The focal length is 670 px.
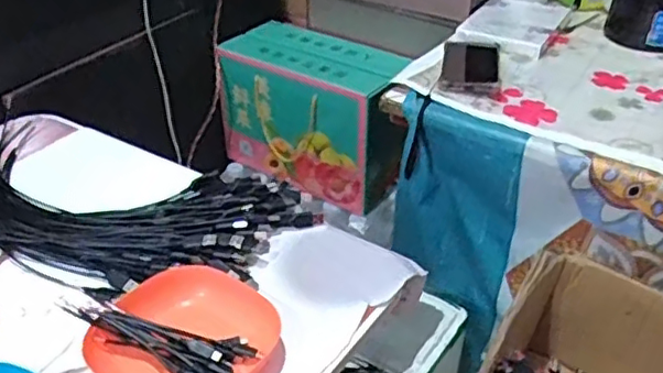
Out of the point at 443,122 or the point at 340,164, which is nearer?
the point at 443,122

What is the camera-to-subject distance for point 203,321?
56.5 centimetres

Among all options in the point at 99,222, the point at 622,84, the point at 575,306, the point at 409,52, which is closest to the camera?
the point at 99,222

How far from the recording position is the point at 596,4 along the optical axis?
45.08 inches

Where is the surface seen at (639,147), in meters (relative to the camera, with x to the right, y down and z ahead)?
(0.354, -0.044, 0.782)

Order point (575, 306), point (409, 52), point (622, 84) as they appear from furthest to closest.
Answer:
1. point (409, 52)
2. point (622, 84)
3. point (575, 306)

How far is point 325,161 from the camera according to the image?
45.16 inches

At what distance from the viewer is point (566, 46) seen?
1.015 metres

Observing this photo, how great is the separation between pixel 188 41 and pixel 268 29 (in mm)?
170

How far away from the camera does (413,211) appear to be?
0.964 meters

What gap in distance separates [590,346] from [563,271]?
4.29 inches

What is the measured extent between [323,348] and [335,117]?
0.589m

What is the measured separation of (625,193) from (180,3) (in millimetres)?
711

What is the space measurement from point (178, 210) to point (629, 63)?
0.683 meters

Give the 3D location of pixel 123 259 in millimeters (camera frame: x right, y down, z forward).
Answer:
(-200, 70, 642)

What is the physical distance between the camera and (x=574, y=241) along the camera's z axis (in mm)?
819

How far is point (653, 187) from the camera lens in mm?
740

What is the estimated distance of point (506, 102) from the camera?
0.857 m

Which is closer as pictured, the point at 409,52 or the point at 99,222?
the point at 99,222

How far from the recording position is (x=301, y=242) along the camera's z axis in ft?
2.168

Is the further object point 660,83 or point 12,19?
point 660,83

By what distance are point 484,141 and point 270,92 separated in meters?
0.438

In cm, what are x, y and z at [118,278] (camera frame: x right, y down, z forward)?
(-19.4, 8.4, 60.7)
